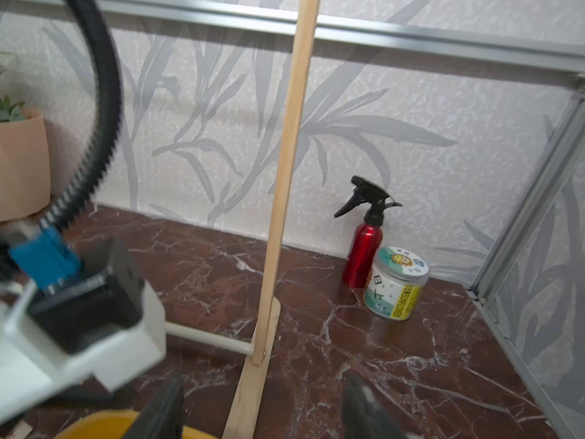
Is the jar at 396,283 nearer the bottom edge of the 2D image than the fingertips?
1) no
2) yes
1) no

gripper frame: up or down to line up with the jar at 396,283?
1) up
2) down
2) down

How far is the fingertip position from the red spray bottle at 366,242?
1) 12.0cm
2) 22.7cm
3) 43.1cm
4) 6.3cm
3) 43.1cm

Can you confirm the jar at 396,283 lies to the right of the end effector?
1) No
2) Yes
2) Yes

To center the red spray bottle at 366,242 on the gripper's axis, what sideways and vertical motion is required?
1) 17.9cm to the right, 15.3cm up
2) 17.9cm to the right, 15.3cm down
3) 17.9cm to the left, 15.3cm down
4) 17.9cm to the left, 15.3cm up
2) 17.9cm to the right, 15.3cm down

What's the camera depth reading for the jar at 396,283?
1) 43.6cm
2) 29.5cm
1) 43.6cm

